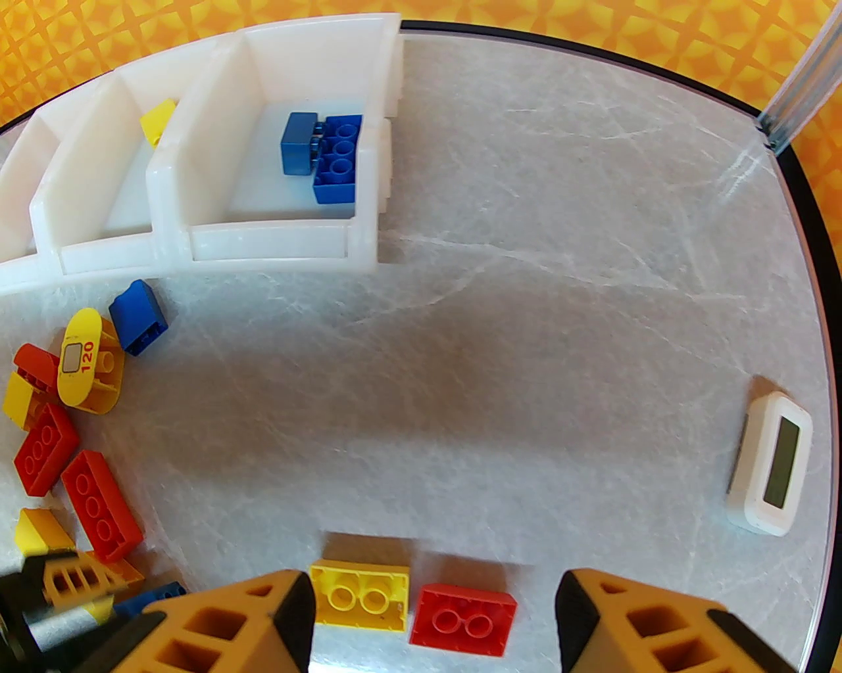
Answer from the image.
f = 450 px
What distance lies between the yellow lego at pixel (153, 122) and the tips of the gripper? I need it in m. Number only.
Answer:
0.357
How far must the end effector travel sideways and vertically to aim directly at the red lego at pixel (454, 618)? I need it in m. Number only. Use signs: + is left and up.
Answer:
[-0.012, -0.110]
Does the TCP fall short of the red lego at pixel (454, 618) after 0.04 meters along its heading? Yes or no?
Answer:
Yes.
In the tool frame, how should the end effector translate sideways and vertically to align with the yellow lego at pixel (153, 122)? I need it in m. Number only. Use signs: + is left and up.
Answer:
[0.214, 0.135]
